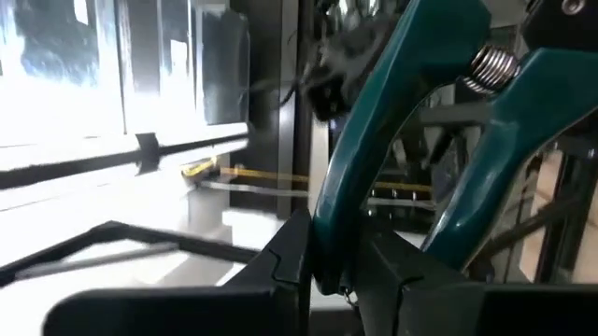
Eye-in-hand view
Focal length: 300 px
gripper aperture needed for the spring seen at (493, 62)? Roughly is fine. That'd be about 1 centimeter.
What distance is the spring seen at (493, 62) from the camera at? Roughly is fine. Roughly 8 centimeters from the viewpoint.
